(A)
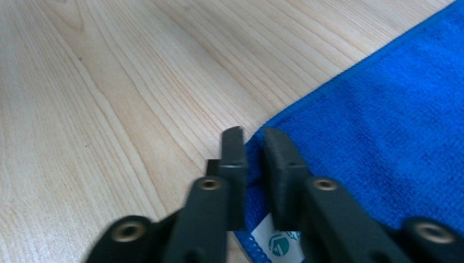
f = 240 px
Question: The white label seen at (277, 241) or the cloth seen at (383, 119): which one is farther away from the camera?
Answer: cloth

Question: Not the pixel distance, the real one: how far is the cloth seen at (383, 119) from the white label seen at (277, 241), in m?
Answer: 0.086

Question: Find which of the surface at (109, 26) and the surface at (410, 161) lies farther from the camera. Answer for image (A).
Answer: surface at (109, 26)

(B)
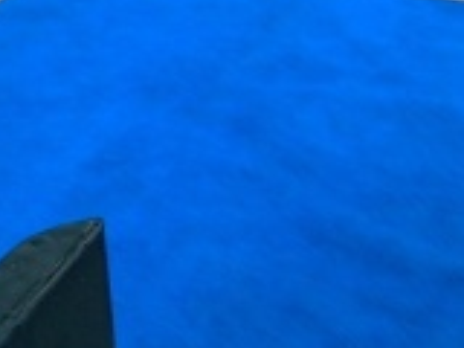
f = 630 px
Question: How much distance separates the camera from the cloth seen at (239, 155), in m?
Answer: 0.247

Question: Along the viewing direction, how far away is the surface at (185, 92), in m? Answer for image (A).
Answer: 0.137

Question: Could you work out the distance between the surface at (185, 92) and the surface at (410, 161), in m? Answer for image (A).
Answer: 0.120

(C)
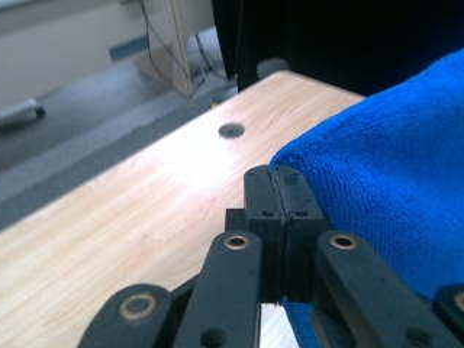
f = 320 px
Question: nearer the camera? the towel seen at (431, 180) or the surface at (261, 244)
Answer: surface at (261, 244)

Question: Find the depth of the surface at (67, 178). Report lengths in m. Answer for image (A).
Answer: 0.116

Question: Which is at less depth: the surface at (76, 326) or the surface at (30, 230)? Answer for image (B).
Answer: surface at (76, 326)

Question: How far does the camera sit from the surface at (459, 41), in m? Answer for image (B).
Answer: 0.280

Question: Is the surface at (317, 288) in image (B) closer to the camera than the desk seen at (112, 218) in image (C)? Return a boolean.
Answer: true

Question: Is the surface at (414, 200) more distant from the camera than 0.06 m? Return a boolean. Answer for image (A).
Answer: true

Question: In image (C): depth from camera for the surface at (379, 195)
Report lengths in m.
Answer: 0.133

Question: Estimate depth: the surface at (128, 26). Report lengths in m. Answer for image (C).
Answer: 1.465

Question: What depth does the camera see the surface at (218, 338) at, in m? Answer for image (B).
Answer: 0.192

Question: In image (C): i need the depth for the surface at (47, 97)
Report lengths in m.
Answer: 1.974

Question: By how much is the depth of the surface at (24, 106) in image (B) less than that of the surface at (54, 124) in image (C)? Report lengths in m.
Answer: 1.464

